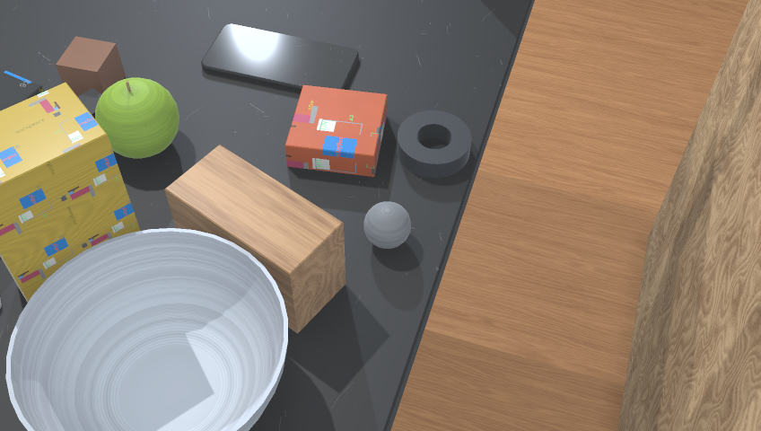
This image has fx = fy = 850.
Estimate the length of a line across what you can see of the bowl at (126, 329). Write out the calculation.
Actual span ≈ 18.6 cm
Opposite edges: (14, 329), (287, 329)
Span in pixels = 287 - 14 = 273 px
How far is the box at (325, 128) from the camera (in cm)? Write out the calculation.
Actual span ≈ 8.4 cm
Opposite edges: (291, 124), (381, 135)
Span in pixels = sqrt((381 - 291)^2 + (135 - 124)^2) = 91 px
Depth = focal length * actual span / span in pixels = 850 * 8.4 / 91 = 78.5 cm
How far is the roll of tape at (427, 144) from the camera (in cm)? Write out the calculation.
Actual span ≈ 6.6 cm
Opposite edges: (397, 144), (470, 144)
Span in pixels = 470 - 397 = 73 px
Depth = focal length * actual span / span in pixels = 850 * 6.6 / 73 = 76.8 cm
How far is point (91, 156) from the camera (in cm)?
57.0
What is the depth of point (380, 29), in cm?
90.3
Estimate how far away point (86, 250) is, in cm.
62.1
